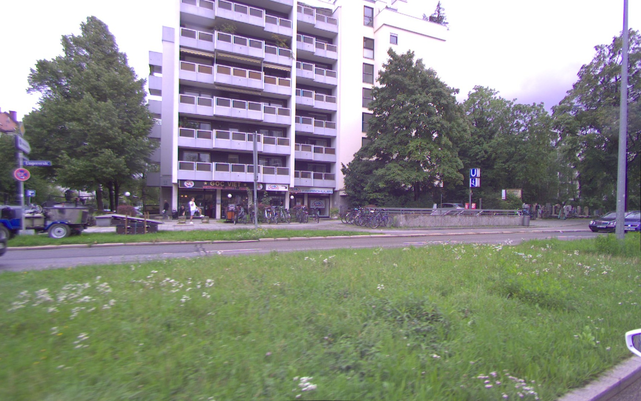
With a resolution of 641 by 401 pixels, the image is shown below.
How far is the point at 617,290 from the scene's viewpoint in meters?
4.88

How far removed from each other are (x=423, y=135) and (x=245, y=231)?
19937mm

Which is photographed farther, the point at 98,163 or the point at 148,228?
the point at 98,163

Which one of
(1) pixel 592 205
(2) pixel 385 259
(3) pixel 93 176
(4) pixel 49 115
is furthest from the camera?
(1) pixel 592 205

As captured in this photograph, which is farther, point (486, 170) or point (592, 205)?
point (592, 205)

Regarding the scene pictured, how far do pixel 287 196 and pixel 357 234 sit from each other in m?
18.8

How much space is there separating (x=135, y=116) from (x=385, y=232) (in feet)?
80.9

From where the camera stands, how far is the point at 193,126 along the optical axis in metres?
30.1

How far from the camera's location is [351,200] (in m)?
32.2

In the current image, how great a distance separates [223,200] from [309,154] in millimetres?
10313

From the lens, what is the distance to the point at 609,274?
245 inches

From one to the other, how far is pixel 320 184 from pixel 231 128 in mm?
11111

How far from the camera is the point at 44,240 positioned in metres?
7.76

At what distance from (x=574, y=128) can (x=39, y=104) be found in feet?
154

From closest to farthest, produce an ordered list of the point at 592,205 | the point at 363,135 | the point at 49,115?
the point at 49,115, the point at 363,135, the point at 592,205

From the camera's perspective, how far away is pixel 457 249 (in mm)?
8730

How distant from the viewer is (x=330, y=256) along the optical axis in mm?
7458

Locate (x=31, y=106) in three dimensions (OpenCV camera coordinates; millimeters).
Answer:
(-22706, -7253, 25652)

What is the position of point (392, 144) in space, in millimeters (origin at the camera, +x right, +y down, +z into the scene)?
(6123, -4953, 29014)

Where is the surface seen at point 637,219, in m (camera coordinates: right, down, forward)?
(17.33, 0.85, 18.12)

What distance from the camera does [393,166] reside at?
28005 mm

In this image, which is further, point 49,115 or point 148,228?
point 49,115

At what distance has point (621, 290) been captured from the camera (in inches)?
198
